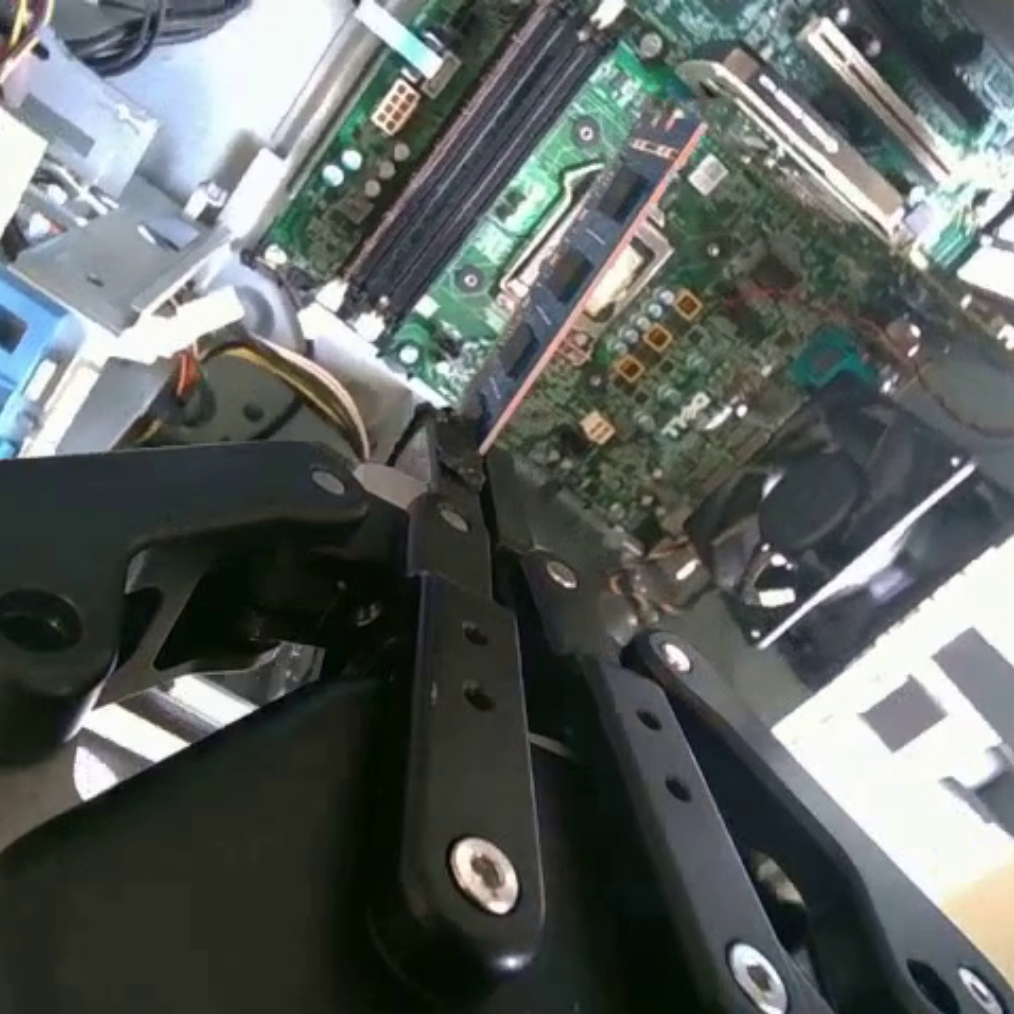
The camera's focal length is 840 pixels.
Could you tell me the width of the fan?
9.1 cm

